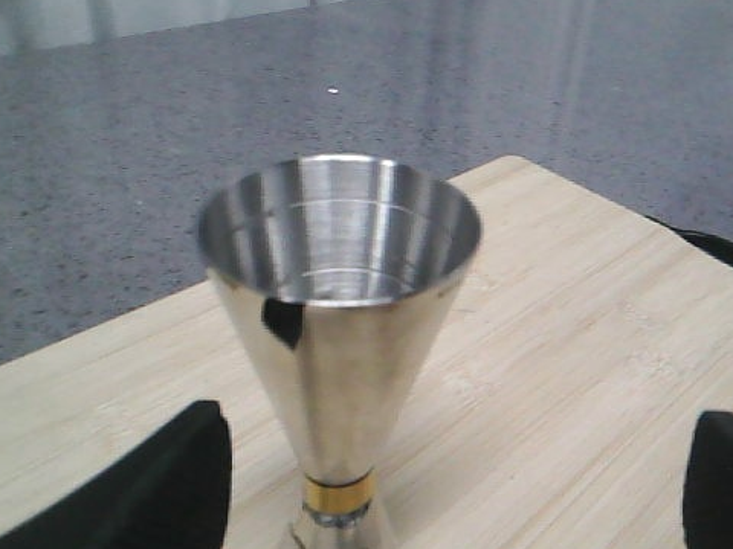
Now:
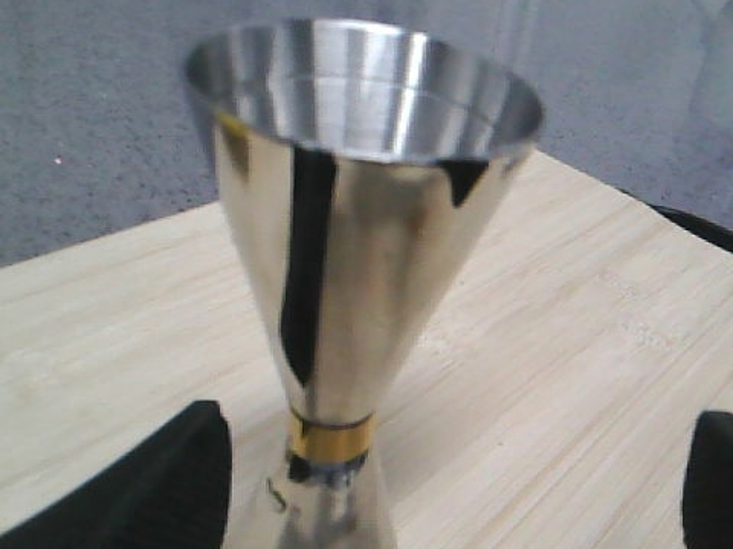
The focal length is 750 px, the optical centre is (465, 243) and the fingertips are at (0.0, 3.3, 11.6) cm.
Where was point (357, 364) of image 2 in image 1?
[350, 440]
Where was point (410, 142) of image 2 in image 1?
[385, 248]
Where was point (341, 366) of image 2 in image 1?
[335, 443]
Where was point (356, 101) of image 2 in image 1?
[340, 216]
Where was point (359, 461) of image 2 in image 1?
[363, 510]
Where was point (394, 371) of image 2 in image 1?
[385, 440]
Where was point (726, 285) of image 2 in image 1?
out of view
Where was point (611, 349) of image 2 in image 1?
[624, 382]
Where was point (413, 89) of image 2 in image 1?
[385, 203]
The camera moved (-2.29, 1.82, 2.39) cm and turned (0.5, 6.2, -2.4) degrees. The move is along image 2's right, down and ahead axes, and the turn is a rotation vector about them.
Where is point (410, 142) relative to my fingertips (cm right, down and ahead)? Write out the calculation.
In image 1: (385, 248)
Lens distortion: small
Without the rotation = (385, 248) rotated by (-0.5, -6.2, 2.4) degrees = (301, 250)
Shift in x = 301 - 410 = -109 px
Pixels from centre = 301 - 465 = -164 px
Depth = (focal length * move right - pixels from centre * move ahead) / shift = (750 * (-2.29) - (-164) * 2.39) / (-109) = (-1717.5 - (-391.96)) / (-109) = -1325.54 / (-109) = 12.2 cm
Right of the camera = (x - centre x) * depth / focal length = (410 - 465) * 12.2 / 750 = -0.9 cm
Down from the camera = (y - centre y) * depth / focal length = (142 - 243) * 12.2 / 750 = -1.6 cm
Offset = (right, down, depth) - fingertips = (-0.9, -1.6, 12.2) - (0.0, 3.3, 11.6) = (-0.9, -4.9, 0.6) cm
Between the fingers? no
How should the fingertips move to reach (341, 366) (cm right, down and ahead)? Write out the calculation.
In image 1: (335, 443)
Lens distortion: small
Without the rotation = (335, 443) rotated by (-0.5, -6.2, 2.4) degrees = (240, 448)
Shift in x = 240 - 341 = -101 px
Pixels from centre = 240 - 465 = -225 px
Depth = (focal length * move right - pixels from centre * move ahead) / shift = (750 * (-2.29) - (-225) * 2.39) / (-101) = (-1717.5 - (-537.75)) / (-101) = -1179.75 / (-101) = 11.7 cm
Right of the camera = (x - centre x) * depth / focal length = (341 - 465) * 11.7 / 750 = -1.9 cm
Down from the camera = (y - centre y) * depth / focal length = (366 - 243) * 11.7 / 750 = 1.9 cm
Offset = (right, down, depth) - fingertips = (-1.9, 1.9, 11.7) - (0.0, 3.3, 11.6) = (-1.9, -1.4, 0.1) cm
Between the fingers? maybe
